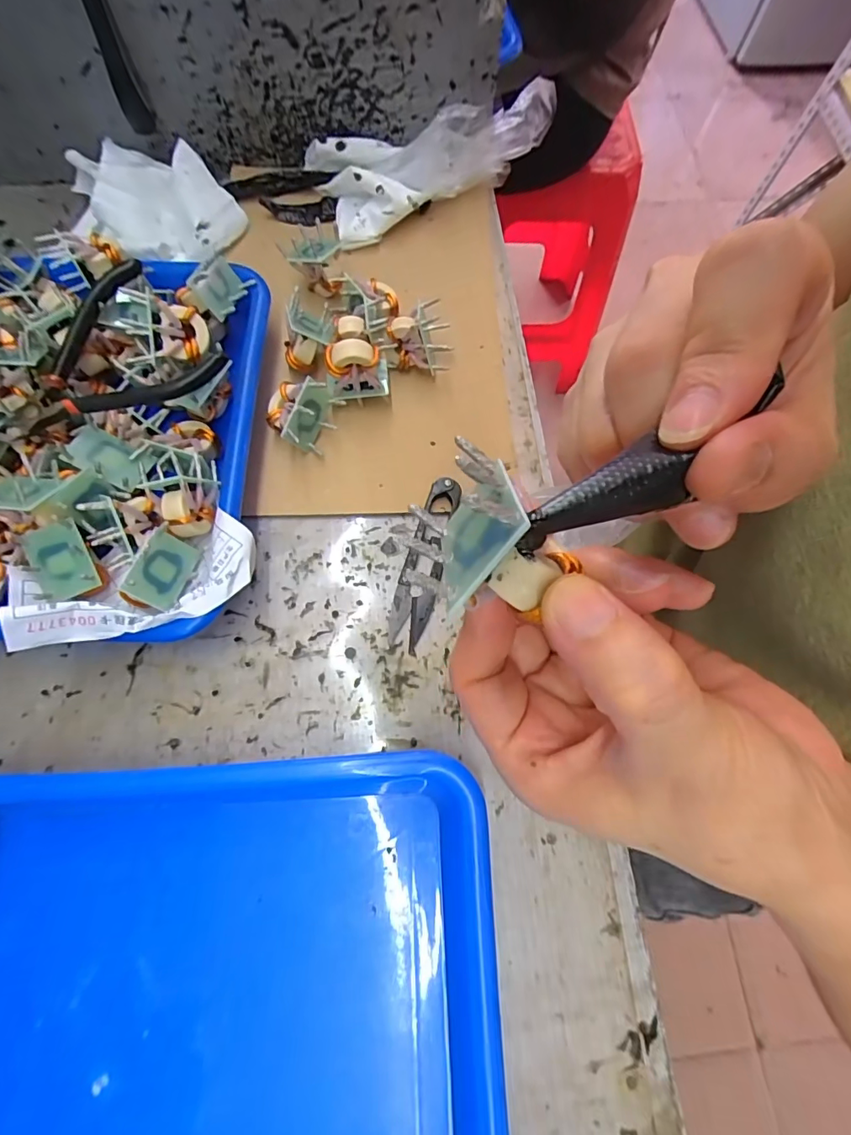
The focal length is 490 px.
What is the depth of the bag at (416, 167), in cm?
36.8
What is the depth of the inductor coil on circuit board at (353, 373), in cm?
30.5
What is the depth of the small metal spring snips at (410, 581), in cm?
28.4
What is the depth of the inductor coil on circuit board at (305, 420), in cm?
29.8
